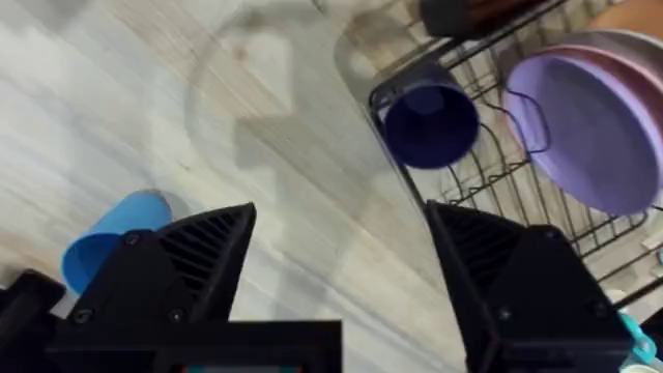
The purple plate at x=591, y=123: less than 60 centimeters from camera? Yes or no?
yes
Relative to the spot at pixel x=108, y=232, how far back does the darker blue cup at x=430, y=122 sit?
Roughly 7.7 centimeters farther from the camera.
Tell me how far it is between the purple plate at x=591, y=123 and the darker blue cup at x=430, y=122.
Around 16.3 centimeters, point to point.
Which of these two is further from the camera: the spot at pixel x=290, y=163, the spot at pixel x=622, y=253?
The spot at pixel x=622, y=253 is deeper.
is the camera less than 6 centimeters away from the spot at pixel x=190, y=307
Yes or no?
no
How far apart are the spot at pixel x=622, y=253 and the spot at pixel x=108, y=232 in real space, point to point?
70.8 centimeters
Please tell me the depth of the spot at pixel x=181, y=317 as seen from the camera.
Looks like 12.5 centimeters.
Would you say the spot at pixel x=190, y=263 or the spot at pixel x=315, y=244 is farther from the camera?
It's the spot at pixel x=315, y=244.
